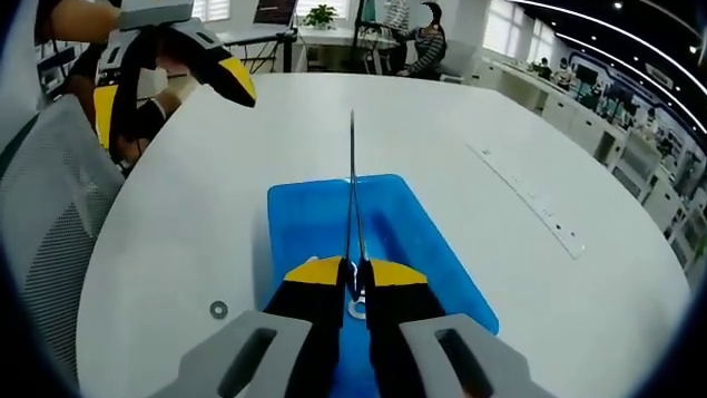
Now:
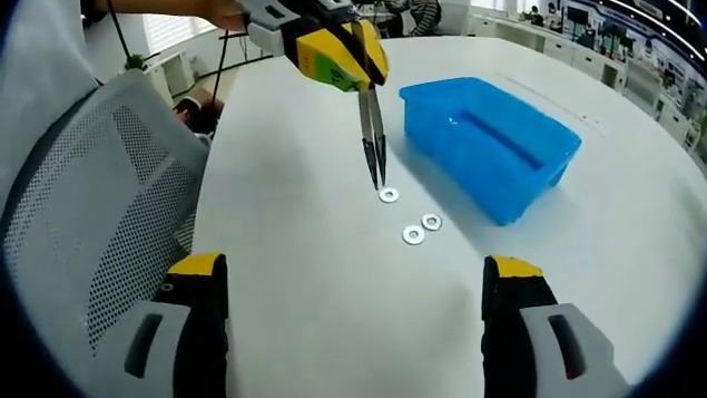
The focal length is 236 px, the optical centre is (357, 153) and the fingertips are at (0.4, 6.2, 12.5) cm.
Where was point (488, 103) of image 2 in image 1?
[403, 216]
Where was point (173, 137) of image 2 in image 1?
[95, 165]
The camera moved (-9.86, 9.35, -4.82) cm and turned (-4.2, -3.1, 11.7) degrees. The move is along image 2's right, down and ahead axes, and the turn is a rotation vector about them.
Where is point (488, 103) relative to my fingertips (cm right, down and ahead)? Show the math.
Match in image 1: (403, 216)
Lens distortion: too large to triangulate
Depth by eye ≈ 25.5 cm
Right of the camera ≈ 16.2 cm
Down from the camera ≈ -6.2 cm
Offset = (right, down, depth) − fingertips = (16.2, -6.2, 25.5) − (0.4, 6.2, 12.5) = (15.8, -12.4, 13.0) cm
If I closed now, would that point be between the fingertips? no
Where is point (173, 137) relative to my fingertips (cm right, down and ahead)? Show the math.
Match in image 1: (95, 165)
Lens distortion: too large to triangulate
Depth by eye ≈ 22.8 cm
Right of the camera ≈ -23.1 cm
Down from the camera ≈ -1.9 cm
Offset = (right, down, depth) − fingertips = (-23.1, -1.9, 22.8) − (0.4, 6.2, 12.5) = (-23.5, -8.1, 10.3) cm
If I closed now, would that point be between the fingertips? no
